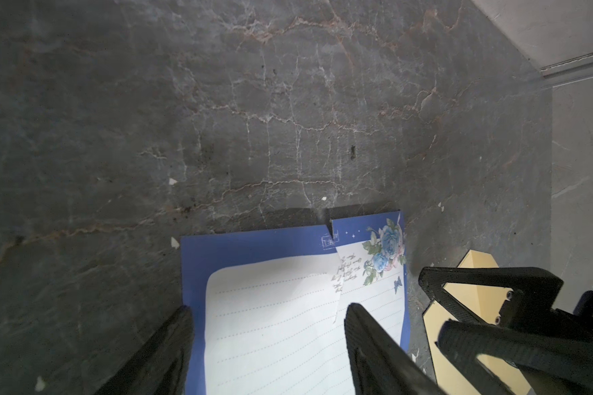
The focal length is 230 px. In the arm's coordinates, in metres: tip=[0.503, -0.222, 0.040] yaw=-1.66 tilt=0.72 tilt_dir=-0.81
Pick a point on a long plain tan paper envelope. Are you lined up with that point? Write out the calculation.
Long plain tan paper envelope: at (448, 378)
Where the gripper would land if lowered vertically: (251, 306)
Error right in the picture ~ 0.224 m
Error up in the picture ~ -0.118 m
Picture right, in the arm's axes = (cos(yaw), sin(yaw)) = (cos(-1.66), sin(-1.66)) = (-0.089, -0.996)
Picture up, in the arm's axes = (-sin(yaw), cos(yaw)) = (0.996, -0.089)
Move = error right * picture right + error up * picture up = 0.224 * (-0.089, -0.996) + (-0.118) * (0.996, -0.089) = (-0.137, -0.213) m
Target = tip + move = (0.503, -0.222) + (-0.137, -0.213) = (0.366, -0.435) m
Length of the move = sqrt((-0.137)**2 + (-0.213)**2) = 0.253 m
Lined up (within 0.02 m)? 0.253 >= 0.02, so no
